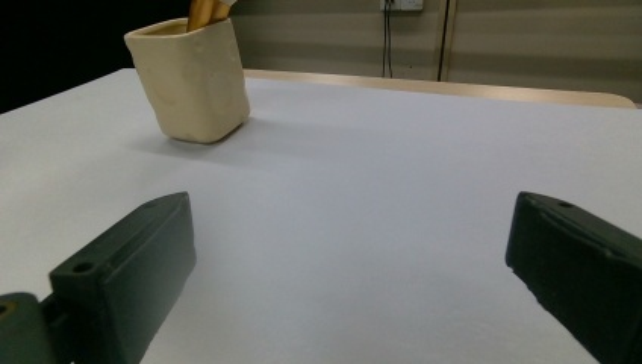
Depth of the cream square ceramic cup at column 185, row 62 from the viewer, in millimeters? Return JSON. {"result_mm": 288}
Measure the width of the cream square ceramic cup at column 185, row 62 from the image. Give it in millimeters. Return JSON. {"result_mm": 96}
